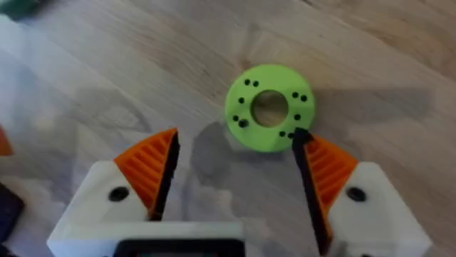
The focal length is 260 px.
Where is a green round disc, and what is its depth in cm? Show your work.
Location: (268, 77)
Edge pixels: (236, 138), (301, 76)
Apparent size = √((301 − 236)² + (138 − 76)²) = 90 px
True size ≈ 8.7 cm
Depth = focal length × true size / apparent size = 260 × 8.7 / 90 = 25.1 cm
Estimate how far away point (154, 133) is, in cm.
29.8
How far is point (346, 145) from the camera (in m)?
0.263
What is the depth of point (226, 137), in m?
0.283
